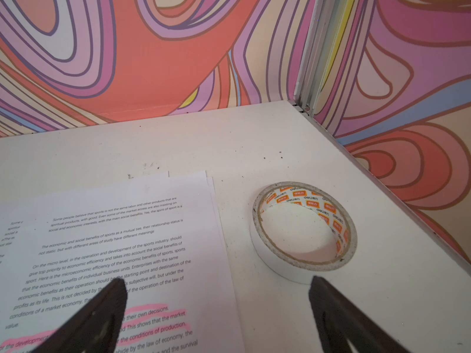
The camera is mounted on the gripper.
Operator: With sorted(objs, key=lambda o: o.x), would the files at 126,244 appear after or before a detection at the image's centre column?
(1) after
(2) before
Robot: 2
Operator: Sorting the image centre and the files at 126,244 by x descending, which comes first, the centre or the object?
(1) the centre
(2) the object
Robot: 1
